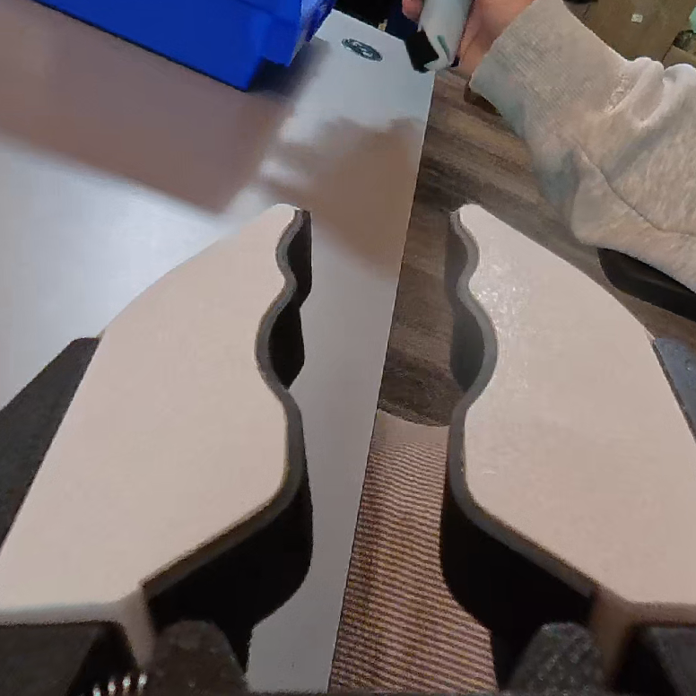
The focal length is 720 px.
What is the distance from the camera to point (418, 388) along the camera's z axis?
55.38 inches

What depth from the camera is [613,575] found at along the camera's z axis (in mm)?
67

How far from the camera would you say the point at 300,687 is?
0.182 meters

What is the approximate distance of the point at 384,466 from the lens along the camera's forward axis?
0.269 m

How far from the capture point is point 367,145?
419 millimetres

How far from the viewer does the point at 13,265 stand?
0.246 meters

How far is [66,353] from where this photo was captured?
0.094 metres

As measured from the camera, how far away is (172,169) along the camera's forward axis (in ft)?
1.064
